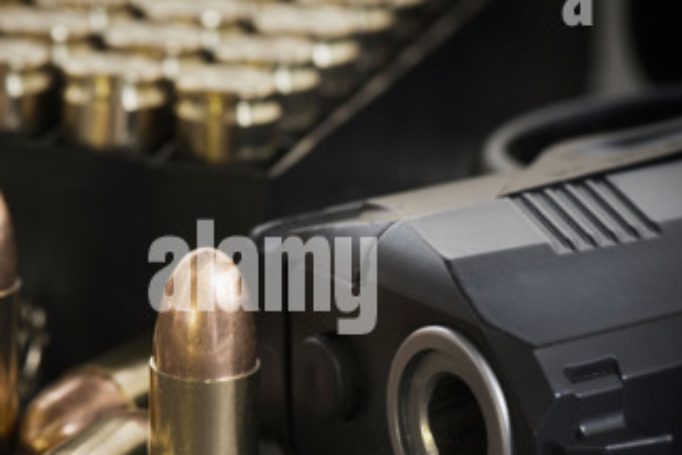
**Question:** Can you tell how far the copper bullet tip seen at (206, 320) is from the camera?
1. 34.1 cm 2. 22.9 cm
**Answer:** 2. 22.9 cm

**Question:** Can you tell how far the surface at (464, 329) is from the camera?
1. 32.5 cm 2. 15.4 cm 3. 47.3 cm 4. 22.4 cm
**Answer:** 4. 22.4 cm

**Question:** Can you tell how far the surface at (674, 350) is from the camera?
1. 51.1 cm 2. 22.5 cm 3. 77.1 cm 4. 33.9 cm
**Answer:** 2. 22.5 cm

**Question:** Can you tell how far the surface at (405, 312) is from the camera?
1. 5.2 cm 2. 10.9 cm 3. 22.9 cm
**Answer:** 3. 22.9 cm

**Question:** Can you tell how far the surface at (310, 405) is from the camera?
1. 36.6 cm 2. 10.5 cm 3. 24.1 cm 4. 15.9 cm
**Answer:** 3. 24.1 cm

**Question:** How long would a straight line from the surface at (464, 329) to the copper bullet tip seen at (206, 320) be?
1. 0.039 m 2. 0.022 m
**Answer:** 2. 0.022 m

